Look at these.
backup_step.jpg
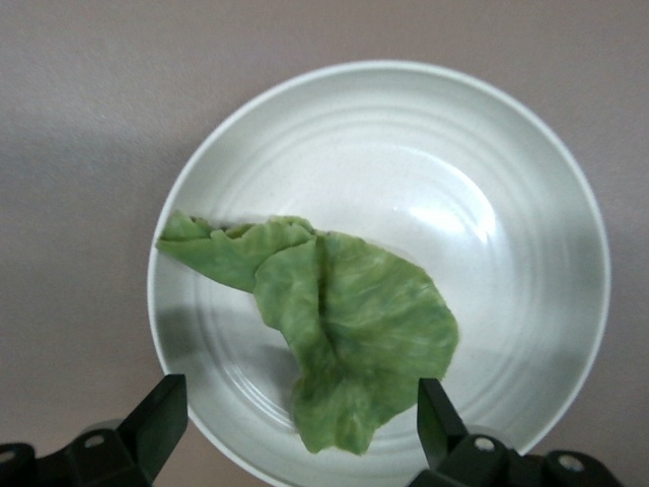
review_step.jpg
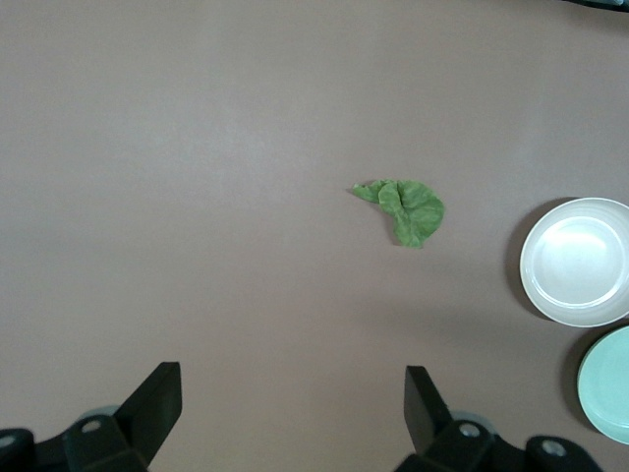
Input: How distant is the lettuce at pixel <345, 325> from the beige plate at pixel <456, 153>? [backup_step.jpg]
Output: Approximately 9.1 cm
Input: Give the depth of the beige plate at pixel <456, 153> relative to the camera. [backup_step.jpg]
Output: Approximately 17.3 cm
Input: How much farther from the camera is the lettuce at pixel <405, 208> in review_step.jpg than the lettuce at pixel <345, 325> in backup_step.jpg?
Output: 41.8 cm
